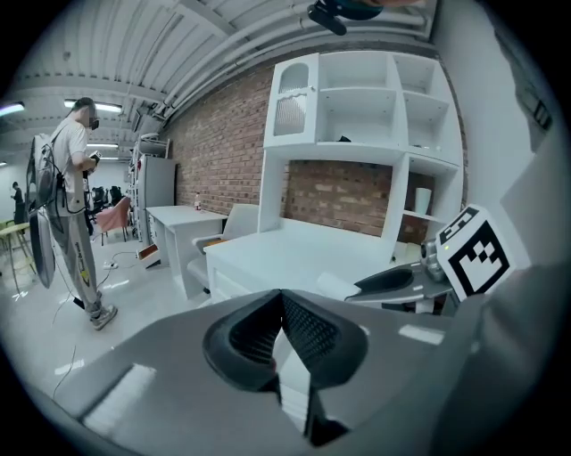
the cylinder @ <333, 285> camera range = 18 centimeters
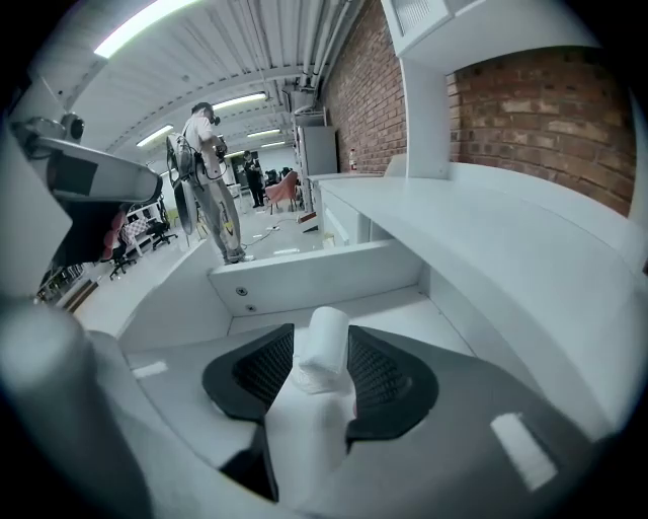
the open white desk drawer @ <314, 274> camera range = 18 centimeters
